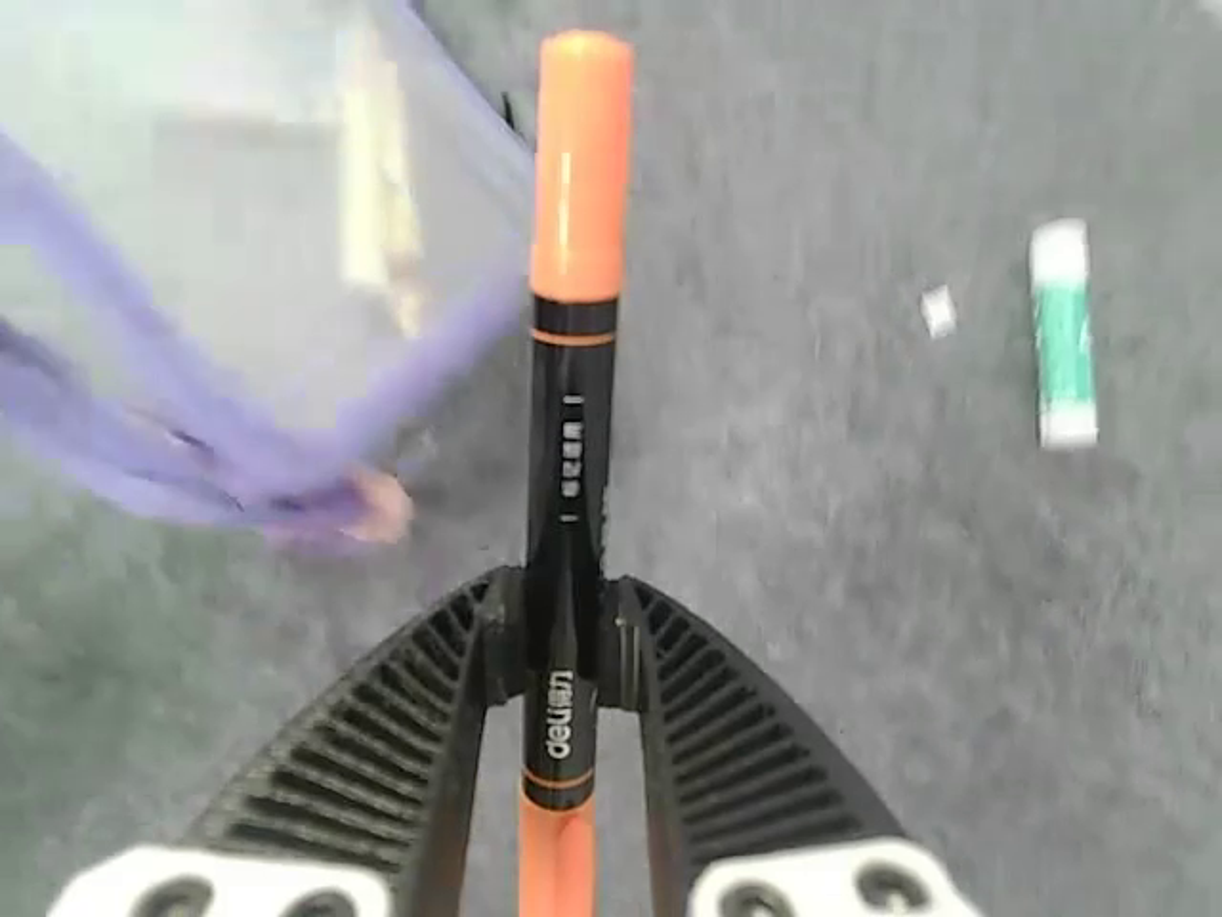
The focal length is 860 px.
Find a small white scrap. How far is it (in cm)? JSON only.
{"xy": [936, 312], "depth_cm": 34.3}
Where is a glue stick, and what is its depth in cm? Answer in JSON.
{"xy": [1064, 331], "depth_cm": 32.8}
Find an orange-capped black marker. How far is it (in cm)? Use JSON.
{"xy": [575, 325], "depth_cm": 11.7}
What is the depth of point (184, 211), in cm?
32.1
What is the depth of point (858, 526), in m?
0.33
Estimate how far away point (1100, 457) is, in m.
0.34
